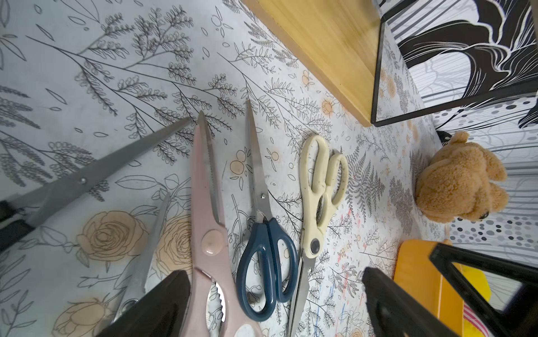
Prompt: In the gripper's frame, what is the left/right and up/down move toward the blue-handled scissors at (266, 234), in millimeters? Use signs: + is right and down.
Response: -5, 29

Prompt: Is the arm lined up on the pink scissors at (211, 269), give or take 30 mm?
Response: no

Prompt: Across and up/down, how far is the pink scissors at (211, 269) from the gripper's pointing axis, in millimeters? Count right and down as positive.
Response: -42, 30

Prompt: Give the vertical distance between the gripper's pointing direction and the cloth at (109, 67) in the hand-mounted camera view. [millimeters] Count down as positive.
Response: -88

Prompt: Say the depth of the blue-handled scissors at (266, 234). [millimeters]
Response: 158

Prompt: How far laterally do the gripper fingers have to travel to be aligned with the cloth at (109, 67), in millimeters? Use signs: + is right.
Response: -96

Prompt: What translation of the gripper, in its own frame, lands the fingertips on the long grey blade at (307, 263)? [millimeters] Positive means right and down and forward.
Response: 36, 80, 70

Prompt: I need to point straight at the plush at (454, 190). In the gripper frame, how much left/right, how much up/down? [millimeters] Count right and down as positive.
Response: 343, 104

